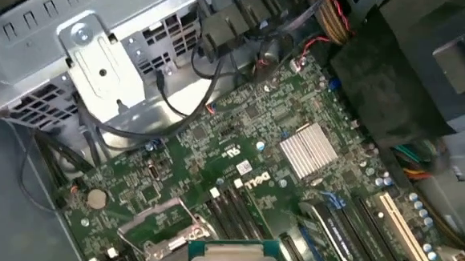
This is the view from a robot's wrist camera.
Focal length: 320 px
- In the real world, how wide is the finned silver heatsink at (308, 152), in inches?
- That'd be about 1.7in.
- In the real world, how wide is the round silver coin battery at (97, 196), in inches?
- That'd be about 0.8in.
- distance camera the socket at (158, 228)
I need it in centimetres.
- That's 32.0cm.
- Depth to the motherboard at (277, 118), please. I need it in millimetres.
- The motherboard at (277, 118) sits about 326mm away.
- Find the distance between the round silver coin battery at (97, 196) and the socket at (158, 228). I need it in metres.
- approx 0.069m
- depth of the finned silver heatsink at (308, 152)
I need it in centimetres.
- About 31.5cm from the camera.
